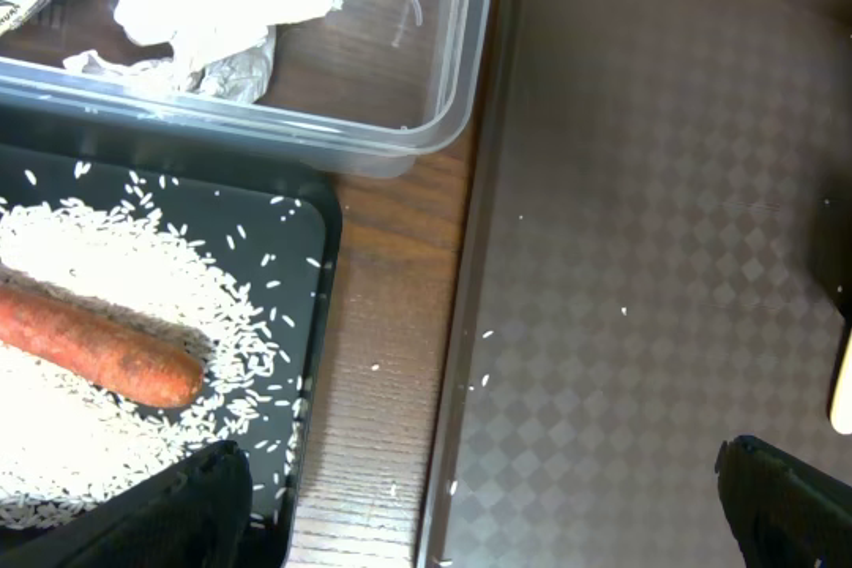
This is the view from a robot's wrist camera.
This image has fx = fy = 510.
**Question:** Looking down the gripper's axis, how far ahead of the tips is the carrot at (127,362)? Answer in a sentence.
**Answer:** Measured along the approach axis, the fingertips are short of the carrot at (127,362) by 0.104 metres.

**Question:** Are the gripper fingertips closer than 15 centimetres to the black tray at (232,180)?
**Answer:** No.

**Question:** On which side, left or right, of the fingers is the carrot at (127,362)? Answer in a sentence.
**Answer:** To reach the carrot at (127,362), the hand has to go left.

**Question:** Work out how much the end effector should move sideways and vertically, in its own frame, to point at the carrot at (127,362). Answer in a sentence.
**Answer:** Aligning the claw with the carrot at (127,362) in the end effector's frame takes 0.146 metres to the left and 0.050 metres down.

